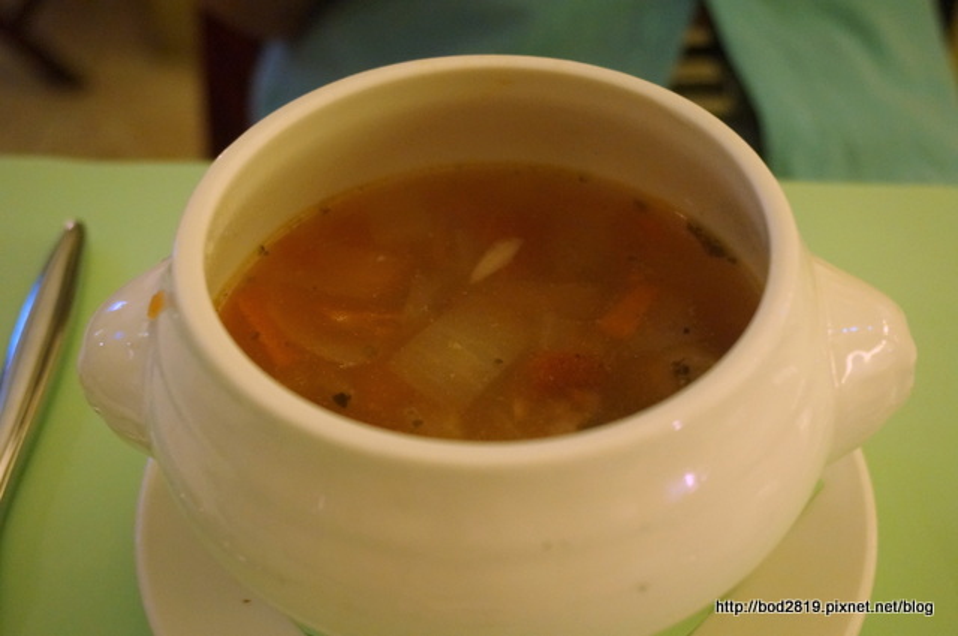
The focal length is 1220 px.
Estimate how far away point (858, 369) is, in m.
0.239
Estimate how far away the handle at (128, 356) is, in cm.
24.8
